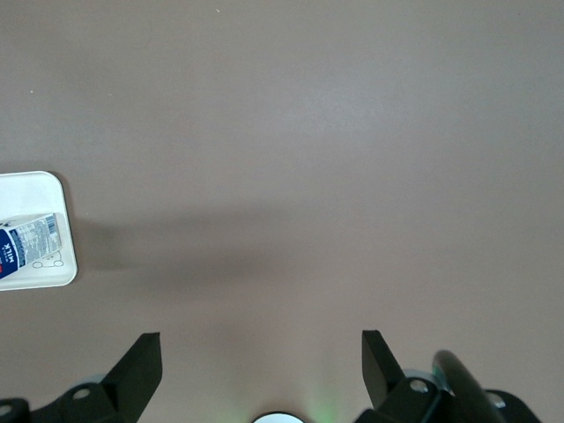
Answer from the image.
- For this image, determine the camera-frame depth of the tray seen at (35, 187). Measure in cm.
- 62.3 cm
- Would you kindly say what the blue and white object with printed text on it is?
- It is a small printed carton or box.
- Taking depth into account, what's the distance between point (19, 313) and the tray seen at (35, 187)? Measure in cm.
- 26.3 cm
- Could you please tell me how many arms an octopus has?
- An octopus has eight arms.
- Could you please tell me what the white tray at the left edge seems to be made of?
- Plastic
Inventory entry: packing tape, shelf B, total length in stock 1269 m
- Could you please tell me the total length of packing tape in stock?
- The total length of packing tape in stock is 1269 m.
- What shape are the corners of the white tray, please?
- Rounded
